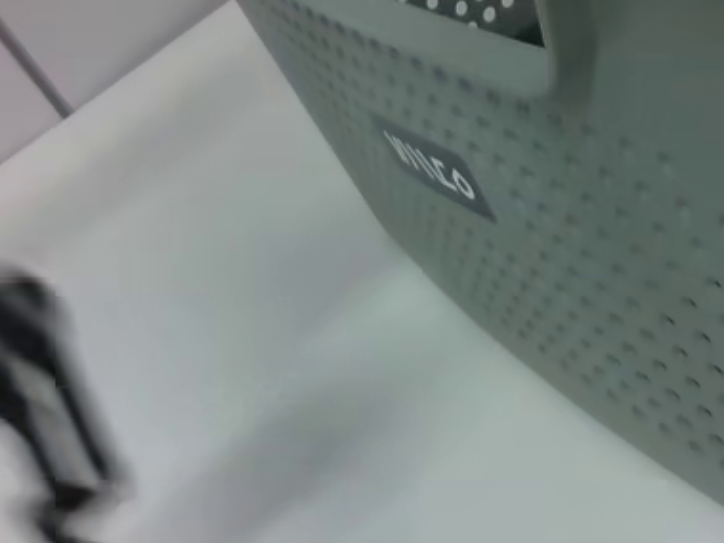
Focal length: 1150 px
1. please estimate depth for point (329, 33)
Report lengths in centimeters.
The depth is 30.5 cm.
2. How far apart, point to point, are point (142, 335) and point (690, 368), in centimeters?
Looks like 30.7 cm.
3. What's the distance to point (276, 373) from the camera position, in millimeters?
442 mm.
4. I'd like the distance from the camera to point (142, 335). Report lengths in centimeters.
Its depth is about 50.6 cm.
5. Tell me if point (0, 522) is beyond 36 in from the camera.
no
